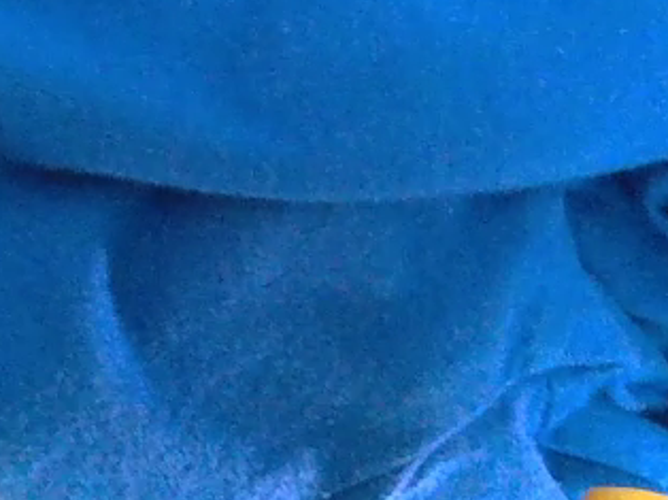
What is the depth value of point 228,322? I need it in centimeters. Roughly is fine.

Point 228,322 sits about 10 centimeters away.

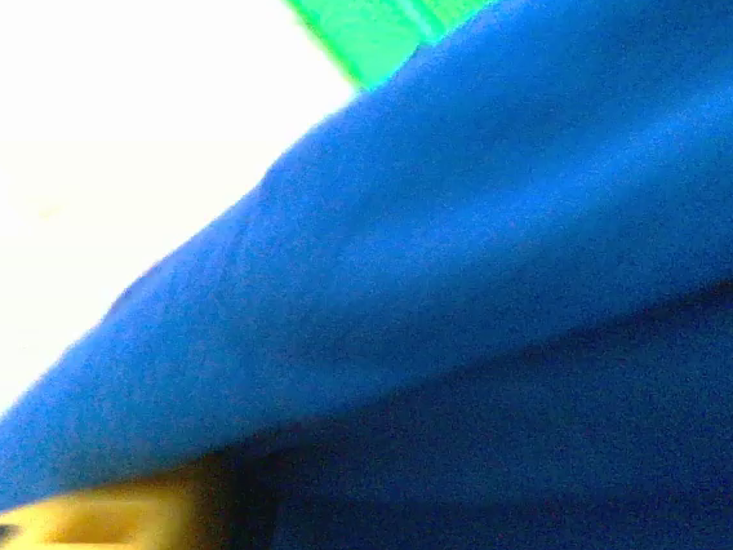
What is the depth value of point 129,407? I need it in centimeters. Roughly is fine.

Point 129,407 sits about 6 centimeters away.

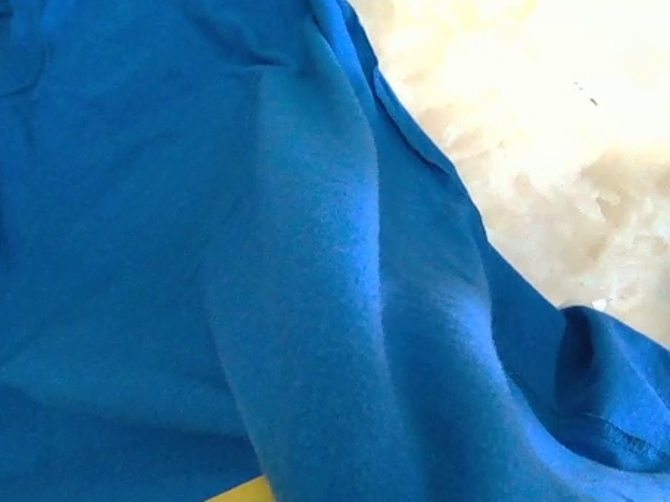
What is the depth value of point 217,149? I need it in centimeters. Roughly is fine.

Point 217,149 sits about 37 centimeters away.

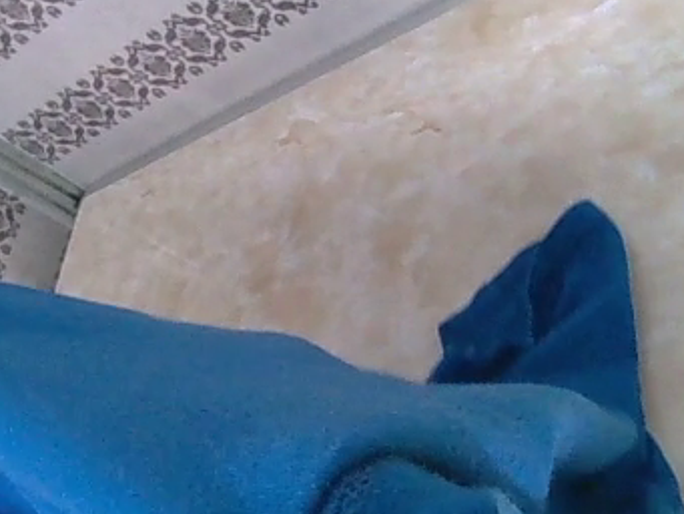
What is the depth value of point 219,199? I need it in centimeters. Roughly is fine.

Point 219,199 sits about 75 centimeters away.

